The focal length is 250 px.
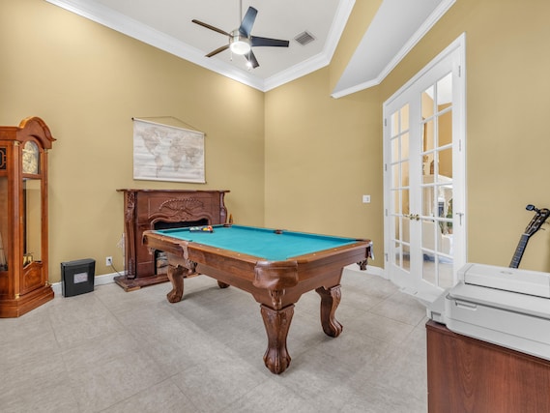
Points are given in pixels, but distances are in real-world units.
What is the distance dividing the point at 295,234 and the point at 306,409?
1478 millimetres

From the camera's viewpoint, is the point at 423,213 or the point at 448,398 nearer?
the point at 448,398

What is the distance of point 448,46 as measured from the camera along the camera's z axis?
234 cm

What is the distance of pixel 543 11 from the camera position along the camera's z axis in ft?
5.05

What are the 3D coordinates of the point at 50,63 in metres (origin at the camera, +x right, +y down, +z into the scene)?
(-2.68, -1.71, 3.07)

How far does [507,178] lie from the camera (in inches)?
70.1

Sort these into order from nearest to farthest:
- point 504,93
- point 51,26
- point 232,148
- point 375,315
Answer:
point 504,93, point 375,315, point 51,26, point 232,148

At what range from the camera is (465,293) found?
0.93m

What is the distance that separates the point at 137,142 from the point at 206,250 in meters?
2.74

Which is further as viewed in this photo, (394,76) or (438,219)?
(394,76)

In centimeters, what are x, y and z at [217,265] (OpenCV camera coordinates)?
(-39, 41, 175)

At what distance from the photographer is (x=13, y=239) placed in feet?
8.34

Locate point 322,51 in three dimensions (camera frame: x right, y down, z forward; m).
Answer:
(0.81, -2.63, 4.31)

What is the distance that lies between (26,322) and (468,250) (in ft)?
13.1

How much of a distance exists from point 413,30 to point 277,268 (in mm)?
3025

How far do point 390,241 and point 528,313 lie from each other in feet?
9.49

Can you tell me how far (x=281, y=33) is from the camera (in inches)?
151

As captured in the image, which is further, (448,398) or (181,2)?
(181,2)

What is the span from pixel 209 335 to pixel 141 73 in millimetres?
3733

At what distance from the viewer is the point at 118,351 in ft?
6.21

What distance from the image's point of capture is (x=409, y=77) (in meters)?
3.03

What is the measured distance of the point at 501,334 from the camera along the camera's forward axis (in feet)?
2.79

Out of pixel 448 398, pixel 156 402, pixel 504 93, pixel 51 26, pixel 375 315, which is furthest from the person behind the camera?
pixel 51 26
